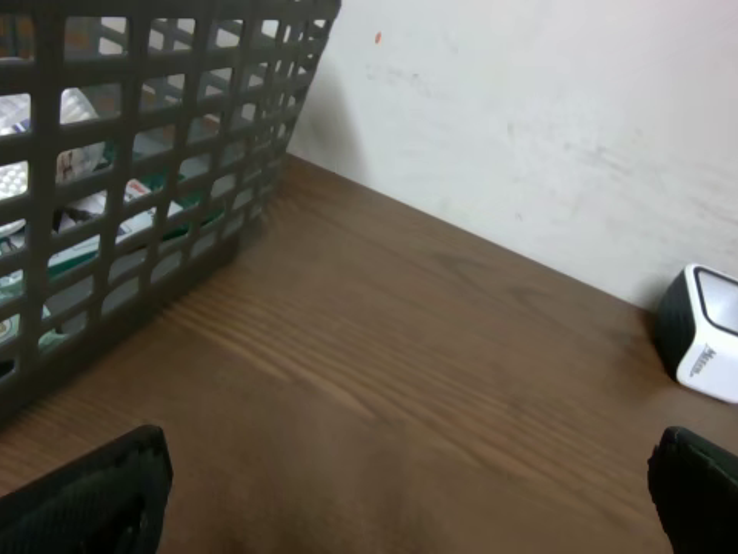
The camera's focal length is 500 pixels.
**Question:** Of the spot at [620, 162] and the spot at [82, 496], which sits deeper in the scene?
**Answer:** The spot at [620, 162] is further.

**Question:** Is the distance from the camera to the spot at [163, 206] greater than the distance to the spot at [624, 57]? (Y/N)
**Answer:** N

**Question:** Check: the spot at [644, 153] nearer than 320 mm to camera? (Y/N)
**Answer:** N

